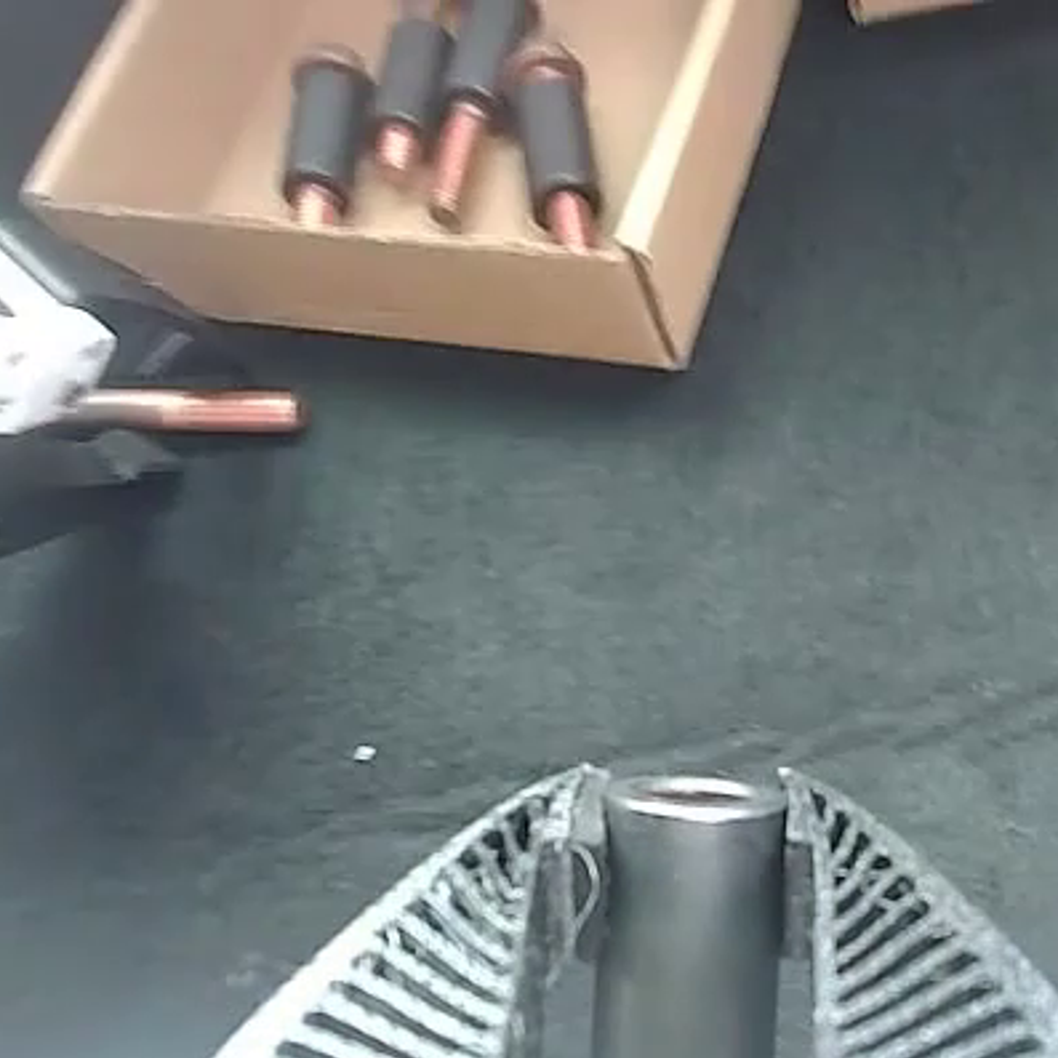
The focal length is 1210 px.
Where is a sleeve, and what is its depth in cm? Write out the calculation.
Pixel: (683, 1011)
Endpoints: (597, 968), (775, 981)
Span in the image = √((775 − 597)² + (981 − 968)²) = 178 px
True span ≈ 1.8 cm
Depth = focal length × true span ÷ span in the image = 1210 × 1.8 ÷ 178 = 12.2 cm
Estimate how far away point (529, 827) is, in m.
0.124
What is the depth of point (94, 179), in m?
0.284
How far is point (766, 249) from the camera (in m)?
0.297
